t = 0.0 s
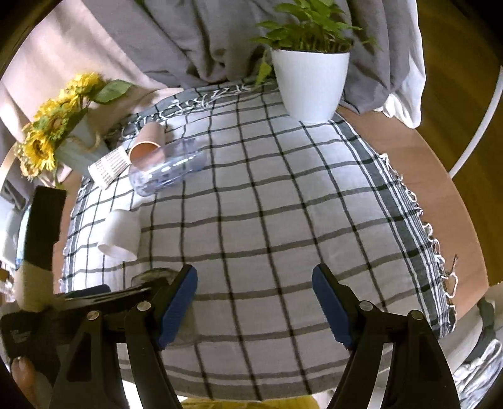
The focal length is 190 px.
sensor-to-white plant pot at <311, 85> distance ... 10.3 inches
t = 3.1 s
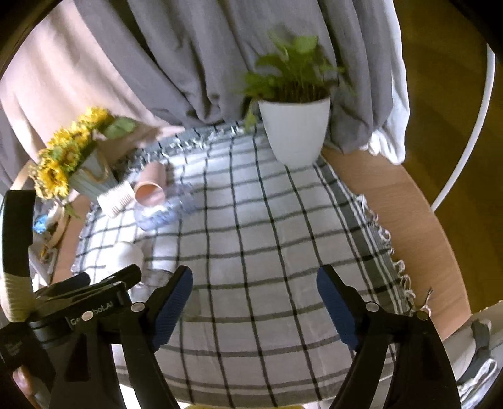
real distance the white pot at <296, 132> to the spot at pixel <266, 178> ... 4.4 inches
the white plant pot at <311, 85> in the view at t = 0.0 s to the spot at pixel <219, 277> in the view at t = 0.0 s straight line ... 12.7 inches
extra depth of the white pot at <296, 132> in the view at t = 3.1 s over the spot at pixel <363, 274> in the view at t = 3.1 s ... 3.4 inches
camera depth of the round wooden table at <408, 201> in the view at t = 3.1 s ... 11.8 inches
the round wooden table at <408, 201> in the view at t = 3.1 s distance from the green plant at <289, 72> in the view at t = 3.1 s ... 13.3 inches
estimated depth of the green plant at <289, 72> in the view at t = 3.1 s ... 10.4 inches
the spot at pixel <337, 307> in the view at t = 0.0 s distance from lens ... 2.9 inches
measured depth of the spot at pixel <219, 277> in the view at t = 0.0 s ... 8.7 inches
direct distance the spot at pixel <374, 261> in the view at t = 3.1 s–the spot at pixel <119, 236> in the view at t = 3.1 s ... 19.5 inches
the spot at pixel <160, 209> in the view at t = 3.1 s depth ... 13.6 inches
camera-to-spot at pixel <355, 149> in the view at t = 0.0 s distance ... 11.1 inches
